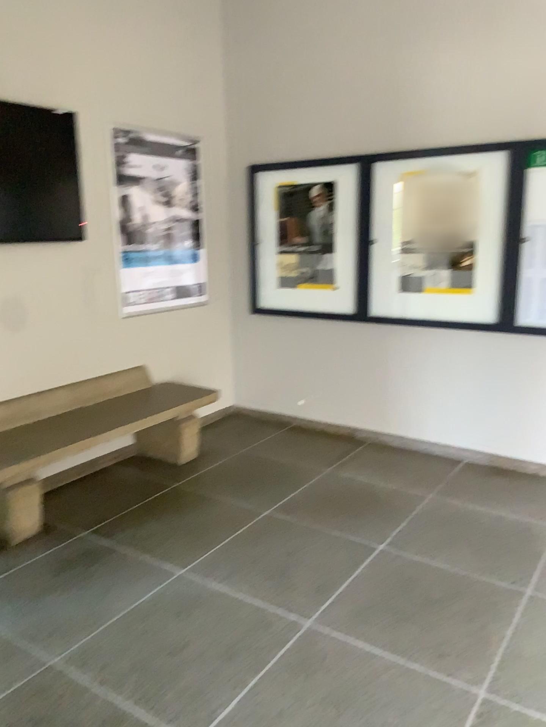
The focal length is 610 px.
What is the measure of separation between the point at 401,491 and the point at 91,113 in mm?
2899

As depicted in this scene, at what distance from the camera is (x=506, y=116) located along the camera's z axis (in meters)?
3.57

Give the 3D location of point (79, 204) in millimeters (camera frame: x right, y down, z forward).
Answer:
(-1155, -909, 3650)

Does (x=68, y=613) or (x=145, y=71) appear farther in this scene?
(x=145, y=71)

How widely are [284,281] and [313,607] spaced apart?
273cm

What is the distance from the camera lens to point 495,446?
3930 millimetres

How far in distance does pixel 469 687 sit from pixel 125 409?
2404 mm

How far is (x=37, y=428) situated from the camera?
10.6 ft

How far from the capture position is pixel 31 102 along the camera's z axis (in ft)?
11.0

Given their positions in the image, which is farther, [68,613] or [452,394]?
[452,394]

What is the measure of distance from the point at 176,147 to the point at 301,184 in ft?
3.03

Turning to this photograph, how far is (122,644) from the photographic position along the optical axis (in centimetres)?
227

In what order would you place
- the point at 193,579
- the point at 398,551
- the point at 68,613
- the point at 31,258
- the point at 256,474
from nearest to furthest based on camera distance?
the point at 68,613 < the point at 193,579 < the point at 398,551 < the point at 31,258 < the point at 256,474

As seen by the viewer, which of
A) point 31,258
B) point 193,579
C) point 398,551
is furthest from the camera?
point 31,258

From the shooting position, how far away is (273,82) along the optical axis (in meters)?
4.42

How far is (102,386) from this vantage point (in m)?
3.87

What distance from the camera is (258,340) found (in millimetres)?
4914

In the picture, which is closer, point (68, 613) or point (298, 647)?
point (298, 647)

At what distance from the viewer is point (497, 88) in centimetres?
357

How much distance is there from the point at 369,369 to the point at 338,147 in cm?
157

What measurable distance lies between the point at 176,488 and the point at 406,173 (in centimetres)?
248

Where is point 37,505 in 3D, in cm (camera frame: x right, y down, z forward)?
(-121, 77, 312)

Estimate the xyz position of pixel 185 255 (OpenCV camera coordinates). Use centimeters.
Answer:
(-64, -74, 447)
